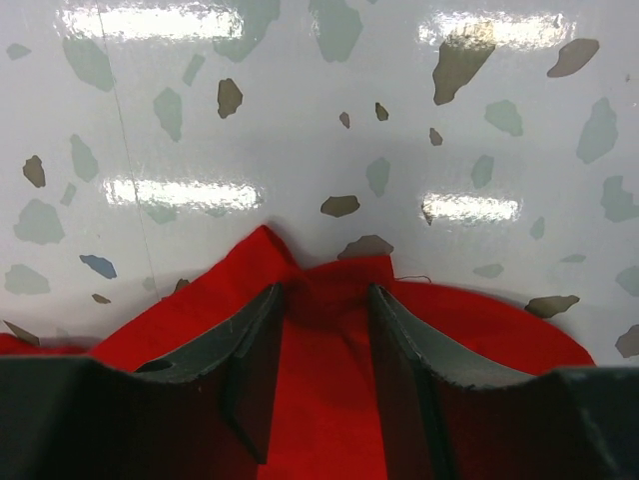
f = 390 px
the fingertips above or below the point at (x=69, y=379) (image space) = above
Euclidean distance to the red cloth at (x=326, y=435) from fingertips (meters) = 0.077
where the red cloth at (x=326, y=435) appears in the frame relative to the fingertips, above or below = below
